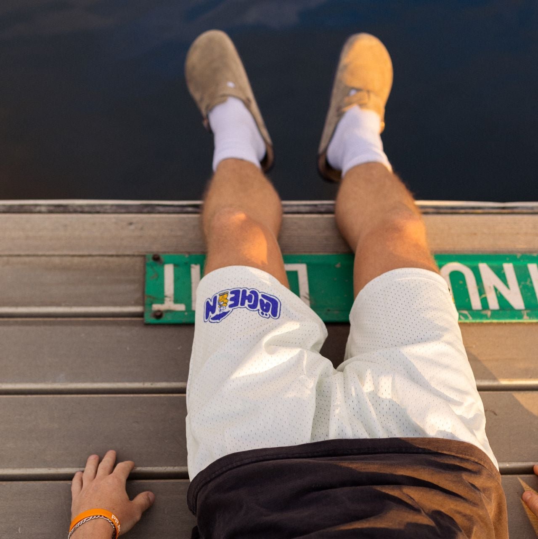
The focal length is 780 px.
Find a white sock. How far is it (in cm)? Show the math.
Pixel: (235, 133)
Edges: (222, 103), (258, 167)
Apparent size = √((258 − 222)² + (167 − 103)²) = 73 px
Actual size ≈ 15.0 cm
Distance from the camera = focal length × actual size / apparent size = 780 × 15.0 / 73 = 160.3 cm
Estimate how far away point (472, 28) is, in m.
2.03
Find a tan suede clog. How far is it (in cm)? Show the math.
Pixel: (361, 78)
Edges: (322, 175), (376, 38)
Apparent size = √((376 − 322)² + (175 − 38)²) = 147 px
Actual size ≈ 32.0 cm
Distance from the camera = focal length × actual size / apparent size = 780 × 32.0 / 147 = 169.8 cm
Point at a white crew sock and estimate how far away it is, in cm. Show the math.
Pixel: (356, 140)
Edges: (342, 177), (369, 110)
Apparent size = √((369 − 342)² + (177 − 110)²) = 72 px
Actual size ≈ 14.5 cm
Distance from the camera = focal length × actual size / apparent size = 780 × 14.5 / 72 = 157.1 cm
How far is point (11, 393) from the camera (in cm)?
130.2
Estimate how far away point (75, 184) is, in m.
1.85
